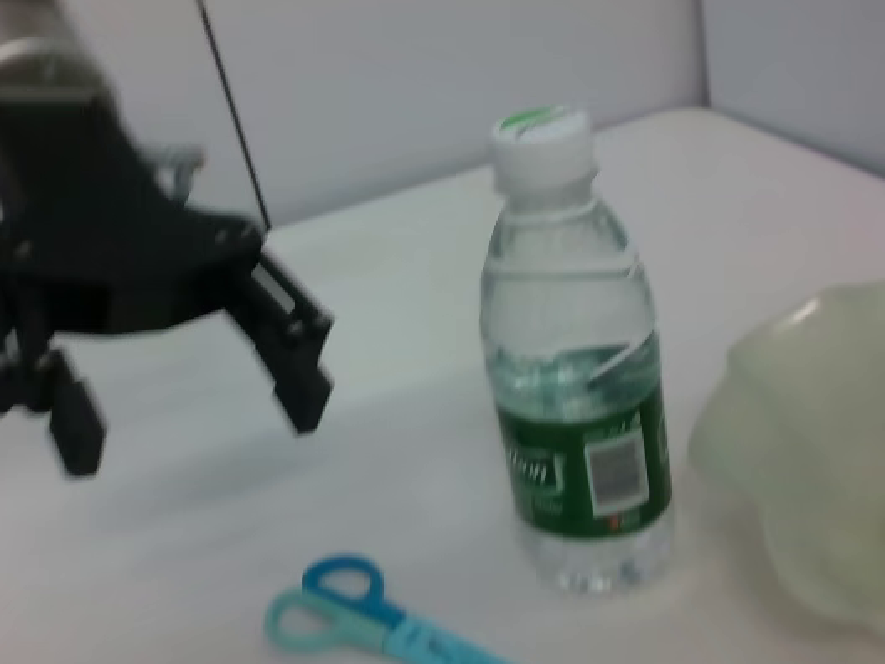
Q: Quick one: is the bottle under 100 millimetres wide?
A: yes
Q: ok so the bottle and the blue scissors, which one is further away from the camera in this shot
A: blue scissors
